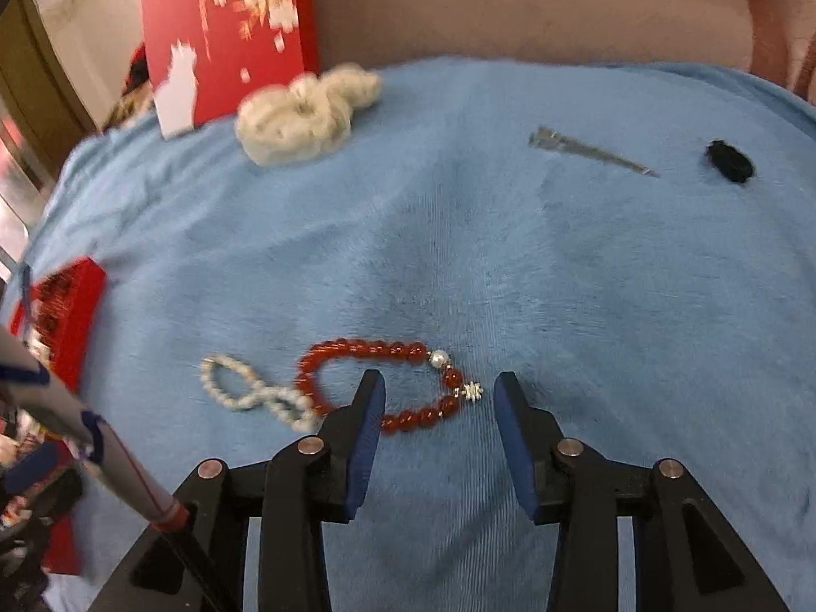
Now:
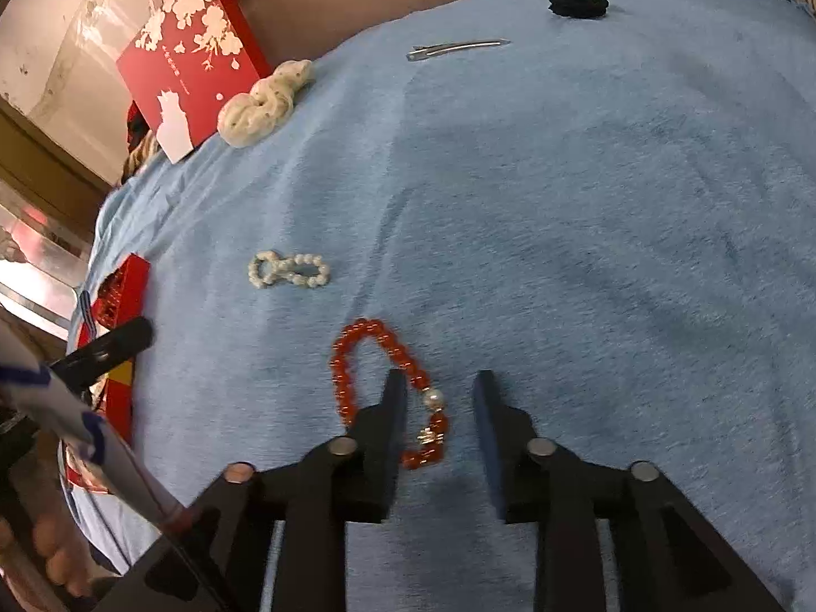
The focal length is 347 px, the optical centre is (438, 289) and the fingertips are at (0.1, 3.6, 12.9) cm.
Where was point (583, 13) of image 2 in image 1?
[734, 174]
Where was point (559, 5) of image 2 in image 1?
[719, 158]
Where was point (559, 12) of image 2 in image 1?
[715, 165]
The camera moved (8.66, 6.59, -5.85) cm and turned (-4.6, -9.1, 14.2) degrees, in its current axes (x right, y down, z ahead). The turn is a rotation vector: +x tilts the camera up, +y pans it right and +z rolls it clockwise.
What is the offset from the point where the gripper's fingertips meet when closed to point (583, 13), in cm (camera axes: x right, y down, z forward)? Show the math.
Same point in image 1: (734, 174)
Lens distortion: too large to triangulate
Depth: about 17.8 cm
Right of the camera: about 10.8 cm
Down from the camera: about -20.4 cm
From the fingertips = (right, down, depth) - fingertips = (10.8, -20.4, 17.8) - (0.1, 3.6, 12.9) = (10.7, -24.0, 4.9) cm
If I closed now, would that point be between the fingertips? no
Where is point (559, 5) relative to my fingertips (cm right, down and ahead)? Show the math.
Same point in image 1: (719, 158)
Lens distortion: too large to triangulate
Depth: about 18.0 cm
Right of the camera: about 9.0 cm
Down from the camera: about -21.0 cm
From the fingertips = (right, down, depth) - fingertips = (9.0, -21.0, 18.0) - (0.1, 3.6, 12.9) = (8.9, -24.6, 5.1) cm
If I closed now, would that point be between the fingertips? no
